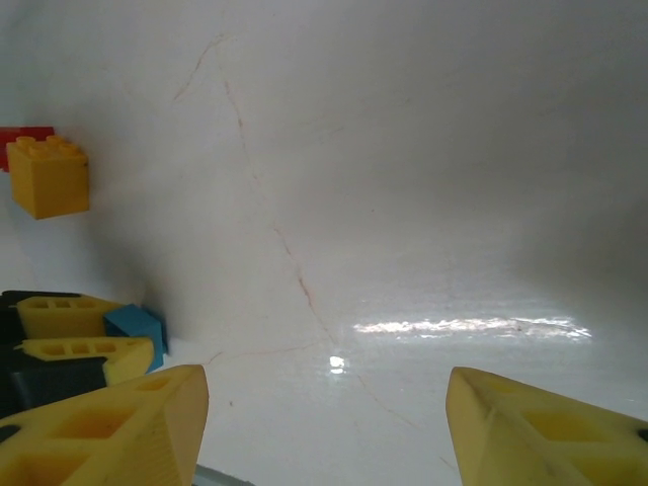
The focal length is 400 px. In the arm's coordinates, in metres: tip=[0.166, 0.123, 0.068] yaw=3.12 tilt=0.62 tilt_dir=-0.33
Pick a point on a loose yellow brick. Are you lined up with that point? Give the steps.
Loose yellow brick: pixel (48, 177)
Going straight down, the gripper lands at: (420, 300)
Offset right in the image: about -0.225 m
Offset up in the image: about 0.029 m
Image right, in the arm's axes = (cos(yaw), sin(yaw)) = (cos(3.12), sin(3.12)) = (-1.000, 0.022)
Image up, in the arm's axes = (-sin(yaw), cos(yaw)) = (-0.022, -1.000)
Move = offset right * image right + offset up * image up = -0.225 * (-1.000, 0.022) + 0.029 * (-0.022, -1.000) = (0.224, -0.034) m
Target = tip + move = (0.166, 0.123) + (0.224, -0.034) = (0.390, 0.089) m
Distance to move = sqrt(0.224^2 + (-0.034)^2) = 0.227 m
Lined up (within 0.02 m)? 0.227 >= 0.02, so no
